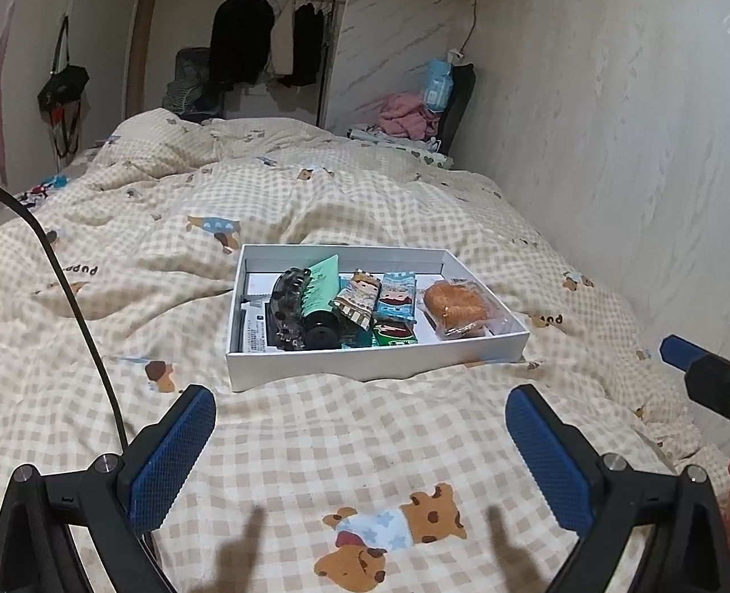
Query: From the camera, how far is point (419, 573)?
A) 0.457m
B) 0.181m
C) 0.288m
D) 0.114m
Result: D
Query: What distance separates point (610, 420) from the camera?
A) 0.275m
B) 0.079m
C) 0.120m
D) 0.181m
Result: A
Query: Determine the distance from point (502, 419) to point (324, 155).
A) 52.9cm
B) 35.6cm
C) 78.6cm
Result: C
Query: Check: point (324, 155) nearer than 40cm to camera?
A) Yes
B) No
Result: B
